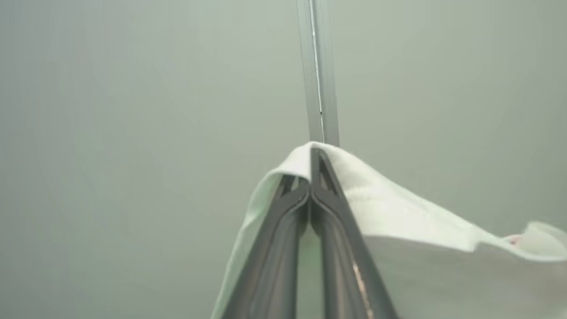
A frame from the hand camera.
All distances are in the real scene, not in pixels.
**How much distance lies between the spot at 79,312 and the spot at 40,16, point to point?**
60.7 cm.

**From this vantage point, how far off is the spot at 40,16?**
52.4 cm.

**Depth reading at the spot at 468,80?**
67.6 cm.

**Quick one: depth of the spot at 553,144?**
73.1 cm.

